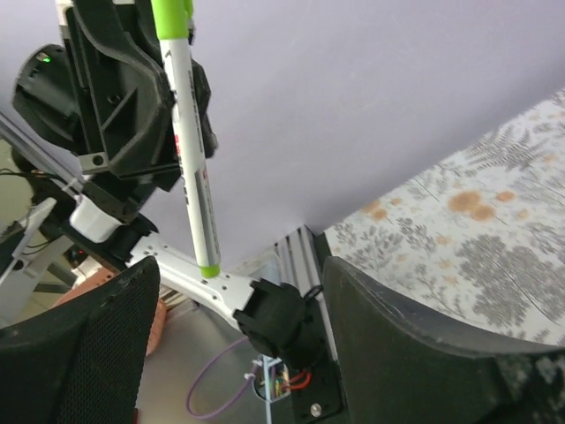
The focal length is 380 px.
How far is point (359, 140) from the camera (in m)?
0.710
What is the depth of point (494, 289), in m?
0.463
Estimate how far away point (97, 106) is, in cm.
20.3
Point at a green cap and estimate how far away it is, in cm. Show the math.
Pixel: (171, 21)
Endpoints: (154, 20), (187, 20)
Span in the image = 187 − 154 = 33 px
Physical span ≈ 1.1 cm
Depth = focal length × physical span / span in the image = 380 × 1.1 / 33 = 12.7 cm
